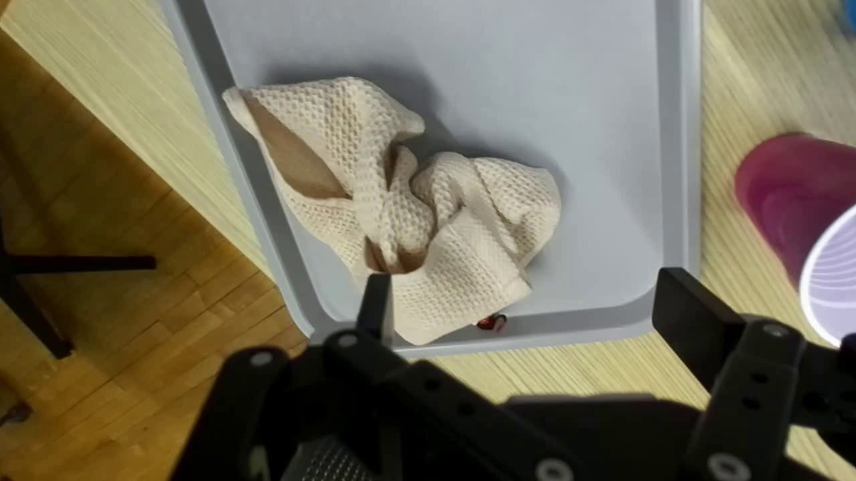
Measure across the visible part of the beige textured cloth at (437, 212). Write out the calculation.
Real span ≈ 18.9 cm
Endpoints: (320, 81), (516, 300)
Span in the image = √((516 − 320)² + (300 − 81)²) = 294 px
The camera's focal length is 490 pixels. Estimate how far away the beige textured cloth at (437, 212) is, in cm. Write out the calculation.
Depth = focal length × real span / span in the image = 490 × 18.9 / 294 = 31.5 cm
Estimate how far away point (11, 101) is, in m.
1.177
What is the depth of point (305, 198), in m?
0.306
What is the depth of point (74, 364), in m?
1.578
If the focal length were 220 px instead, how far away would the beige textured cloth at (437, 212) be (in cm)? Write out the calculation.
Depth = focal length × real span / span in the image = 220 × 18.9 / 294 = 14.1 cm
